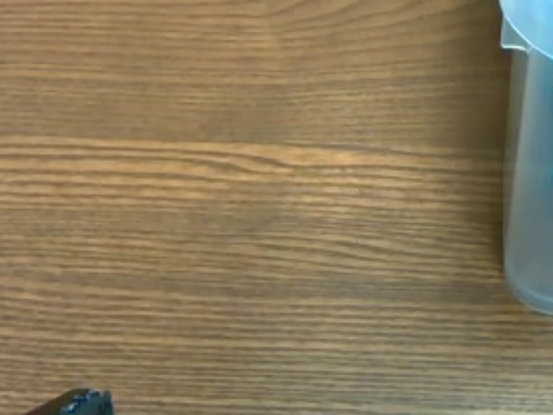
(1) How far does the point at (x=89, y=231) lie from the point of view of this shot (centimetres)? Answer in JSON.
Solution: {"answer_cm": 28.3}
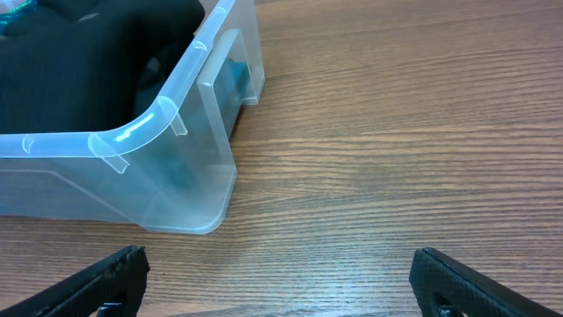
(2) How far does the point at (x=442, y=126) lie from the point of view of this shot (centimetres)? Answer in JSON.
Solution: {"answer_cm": 27.7}
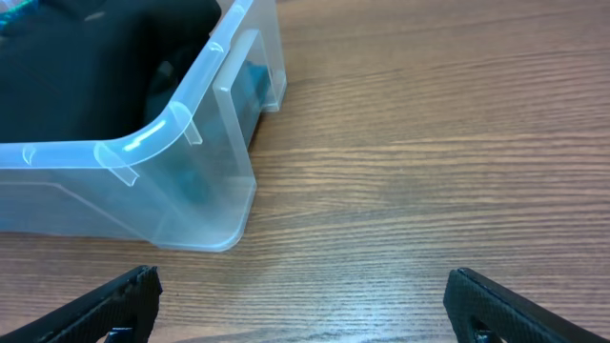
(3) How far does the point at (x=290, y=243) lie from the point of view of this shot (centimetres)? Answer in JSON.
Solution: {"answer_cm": 24.1}
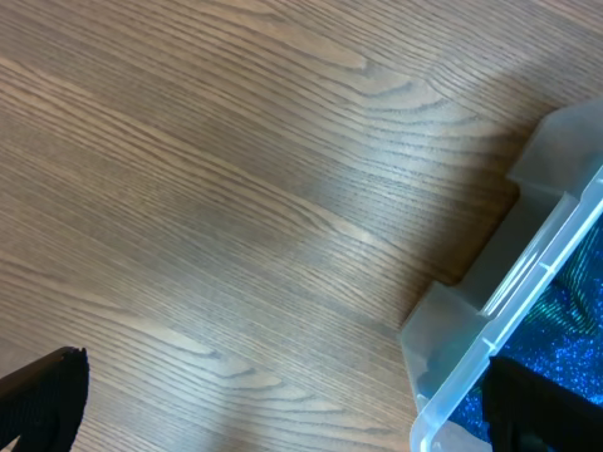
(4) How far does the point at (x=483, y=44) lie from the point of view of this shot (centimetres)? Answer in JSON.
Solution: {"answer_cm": 32.2}
